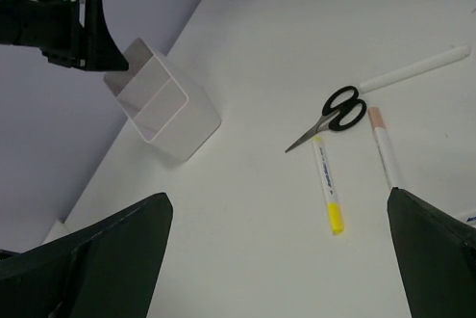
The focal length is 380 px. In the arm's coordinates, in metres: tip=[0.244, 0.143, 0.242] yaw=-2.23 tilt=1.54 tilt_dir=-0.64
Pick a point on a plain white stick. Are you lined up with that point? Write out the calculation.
Plain white stick: at (458, 54)
Where the gripper would land, going straight down: (445, 314)
Gap right in the picture ≈ 0.079 m
Gap up in the picture ≈ 0.236 m
Picture right, in the arm's axes = (cos(yaw), sin(yaw)) = (cos(-2.23), sin(-2.23)) = (-0.612, -0.790)
Picture up, in the arm's axes = (-sin(yaw), cos(yaw)) = (0.790, -0.612)
Move = gap right × picture right + gap up × picture up = 0.079 × (-0.612, -0.790) + 0.236 × (0.790, -0.612) = (0.138, -0.207) m
Goal = tip + move = (0.244, 0.143) + (0.138, -0.207) = (0.382, -0.064) m
Distance to move = √(0.138² + (-0.207)²) = 0.249 m
Lined up (within 0.02 m)? 0.249 ≥ 0.02, so no
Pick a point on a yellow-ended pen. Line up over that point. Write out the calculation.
Yellow-ended pen: at (334, 209)
Where the gripper would land, going straight down: (445, 314)
Gap right in the picture ≈ -0.082 m
Gap up in the picture ≈ 0.114 m
Picture right, in the arm's axes = (cos(yaw), sin(yaw)) = (cos(-2.23), sin(-2.23)) = (-0.612, -0.790)
Picture up, in the arm's axes = (-sin(yaw), cos(yaw)) = (0.790, -0.612)
Move = gap right × picture right + gap up × picture up = -0.082 × (-0.612, -0.790) + 0.114 × (0.790, -0.612) = (0.140, -0.005) m
Goal = tip + move = (0.244, 0.143) + (0.140, -0.005) = (0.384, 0.138) m
Distance to move = √(0.140² + (-0.005)²) = 0.140 m
Lined up before moving (within 0.02 m)? 0.140 ≥ 0.02, so no
